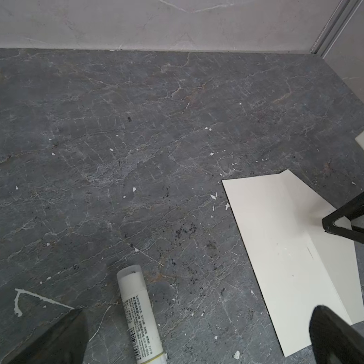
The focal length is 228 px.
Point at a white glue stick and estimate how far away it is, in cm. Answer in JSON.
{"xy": [142, 328], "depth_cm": 21.2}
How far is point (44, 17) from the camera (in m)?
0.383
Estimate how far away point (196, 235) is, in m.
0.297
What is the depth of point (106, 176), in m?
0.306
